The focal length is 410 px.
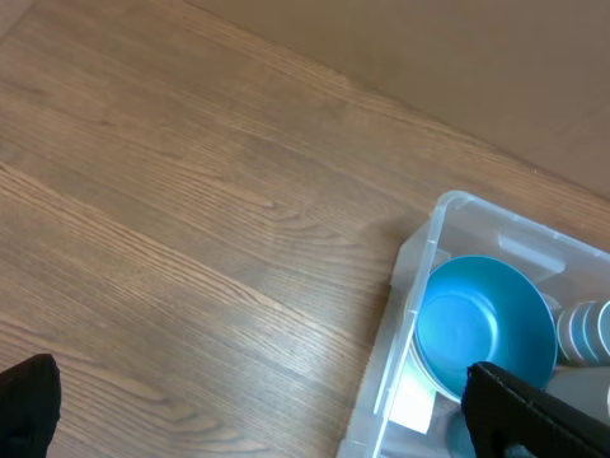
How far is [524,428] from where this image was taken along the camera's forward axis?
0.079m

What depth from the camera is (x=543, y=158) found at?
675mm

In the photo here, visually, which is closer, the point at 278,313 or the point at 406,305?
the point at 406,305

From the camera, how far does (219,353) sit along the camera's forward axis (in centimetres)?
50.2

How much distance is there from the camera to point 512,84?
1.911ft

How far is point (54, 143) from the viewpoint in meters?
0.538

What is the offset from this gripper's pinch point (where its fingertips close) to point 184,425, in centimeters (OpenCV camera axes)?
(-13.1, 19.6, 37.5)

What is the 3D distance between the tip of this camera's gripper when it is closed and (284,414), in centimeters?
44.6

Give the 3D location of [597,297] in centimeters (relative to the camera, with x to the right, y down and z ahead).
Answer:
(36.0, 8.4, 54.1)

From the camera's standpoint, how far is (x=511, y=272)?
1.682 feet

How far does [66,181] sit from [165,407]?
1.053 ft

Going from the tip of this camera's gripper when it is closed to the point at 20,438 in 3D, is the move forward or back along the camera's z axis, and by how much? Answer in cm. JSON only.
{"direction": "back", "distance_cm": 1.8}

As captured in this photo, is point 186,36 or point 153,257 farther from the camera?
point 186,36

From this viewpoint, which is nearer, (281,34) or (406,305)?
(406,305)

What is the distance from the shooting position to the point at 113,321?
1.597 ft

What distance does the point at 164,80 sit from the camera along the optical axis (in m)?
0.603

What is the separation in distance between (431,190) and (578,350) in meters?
0.274

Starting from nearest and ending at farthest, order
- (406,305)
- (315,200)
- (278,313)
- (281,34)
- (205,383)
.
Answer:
1. (406,305)
2. (205,383)
3. (278,313)
4. (315,200)
5. (281,34)

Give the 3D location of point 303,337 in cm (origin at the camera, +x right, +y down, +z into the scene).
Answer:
(-0.4, 13.9, 53.1)

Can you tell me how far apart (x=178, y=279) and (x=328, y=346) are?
21.1 cm

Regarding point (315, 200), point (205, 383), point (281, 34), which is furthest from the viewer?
point (281, 34)

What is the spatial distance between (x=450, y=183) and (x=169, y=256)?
1.404ft

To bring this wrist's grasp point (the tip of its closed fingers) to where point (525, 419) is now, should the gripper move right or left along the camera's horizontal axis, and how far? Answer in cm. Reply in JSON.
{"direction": "right", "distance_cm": 5.0}

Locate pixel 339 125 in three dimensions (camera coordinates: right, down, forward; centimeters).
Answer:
(5.2, -15.9, 64.2)

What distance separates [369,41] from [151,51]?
32.7 cm

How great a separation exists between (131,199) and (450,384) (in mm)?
463

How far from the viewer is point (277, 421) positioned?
49.3cm
